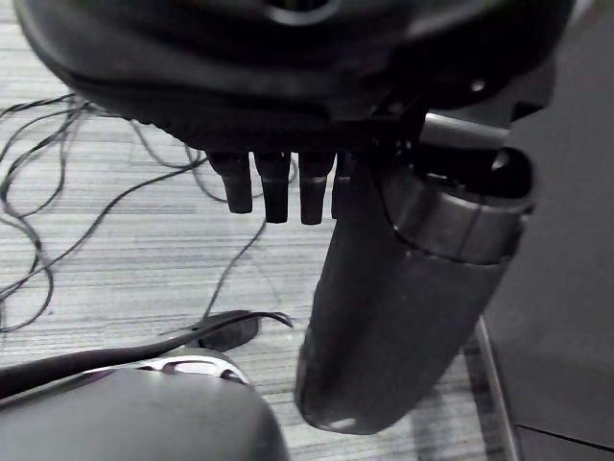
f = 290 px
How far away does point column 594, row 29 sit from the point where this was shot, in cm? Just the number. 23.7
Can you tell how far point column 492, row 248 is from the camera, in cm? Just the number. 6.0
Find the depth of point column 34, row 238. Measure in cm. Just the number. 59.5
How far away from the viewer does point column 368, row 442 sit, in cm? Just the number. 57.9
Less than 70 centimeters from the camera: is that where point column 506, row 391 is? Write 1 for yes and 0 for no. 1
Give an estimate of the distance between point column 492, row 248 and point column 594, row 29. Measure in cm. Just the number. 31.4
